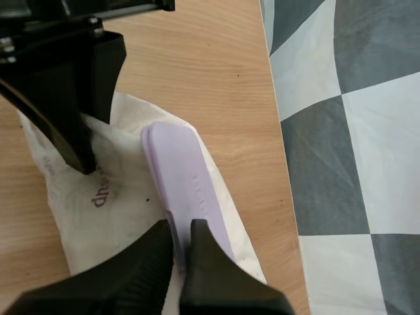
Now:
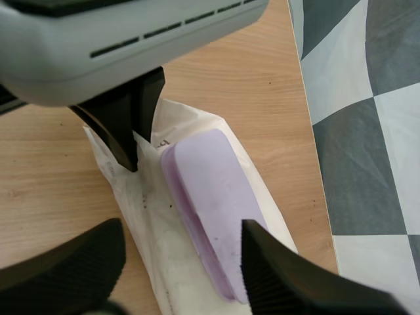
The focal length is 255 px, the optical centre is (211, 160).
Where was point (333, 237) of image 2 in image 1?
[299, 237]
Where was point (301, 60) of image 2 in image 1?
[270, 55]
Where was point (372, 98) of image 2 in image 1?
[340, 96]
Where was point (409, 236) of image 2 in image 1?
[372, 235]
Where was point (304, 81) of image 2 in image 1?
[273, 76]
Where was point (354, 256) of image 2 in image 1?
[320, 257]
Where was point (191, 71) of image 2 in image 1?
[153, 56]
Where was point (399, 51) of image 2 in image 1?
[366, 50]
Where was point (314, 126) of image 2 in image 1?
[281, 123]
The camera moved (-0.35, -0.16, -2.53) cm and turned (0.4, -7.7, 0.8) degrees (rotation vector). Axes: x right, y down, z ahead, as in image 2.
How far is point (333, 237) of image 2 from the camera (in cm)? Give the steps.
Match in image 1: (299, 237)
Lens distortion: small
Without the rotation = (299, 237) rotated by (-0.4, 7.7, -0.8) degrees = (341, 242)
Shift in x = 341 - 333 = 8 px, too small to triangulate
Estimated depth ≈ 32.2 cm
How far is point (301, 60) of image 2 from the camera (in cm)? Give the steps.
Match in image 1: (270, 55)
Lens distortion: small
Without the rotation = (270, 55) rotated by (-0.4, 7.7, -0.8) degrees = (306, 52)
Shift in y = 52 - 60 = -8 px, too small to triangulate
Estimated depth ≈ 38.8 cm
